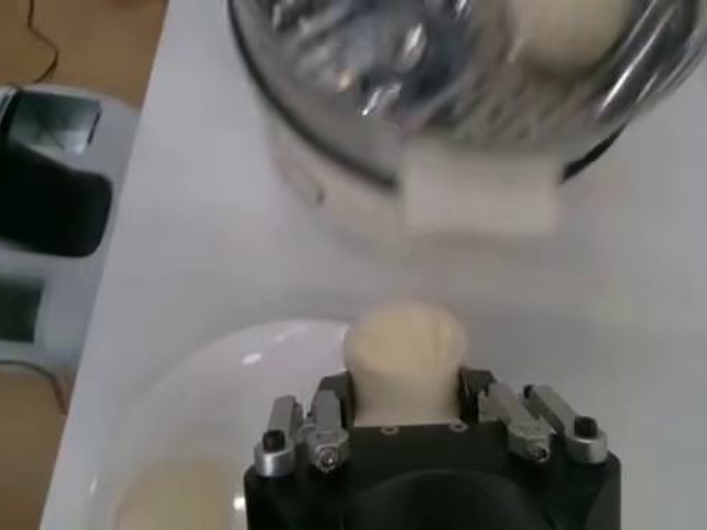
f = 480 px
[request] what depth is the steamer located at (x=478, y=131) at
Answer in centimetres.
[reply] The depth is 30.2 centimetres.
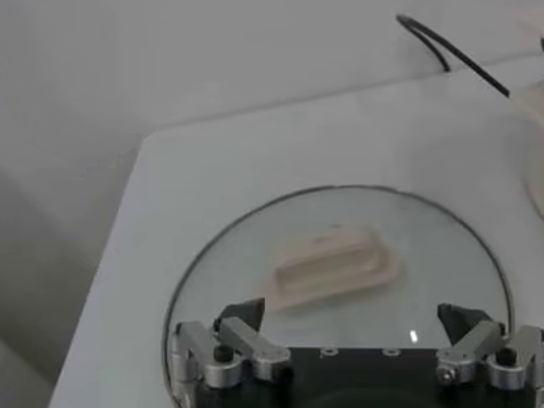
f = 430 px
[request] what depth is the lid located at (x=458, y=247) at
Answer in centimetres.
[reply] The depth is 35.4 centimetres.
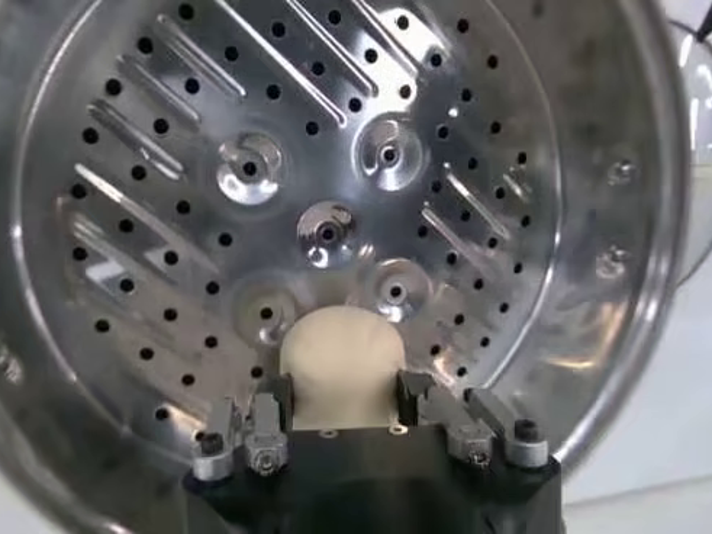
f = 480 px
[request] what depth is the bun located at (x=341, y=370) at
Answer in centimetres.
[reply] The depth is 22.0 centimetres.
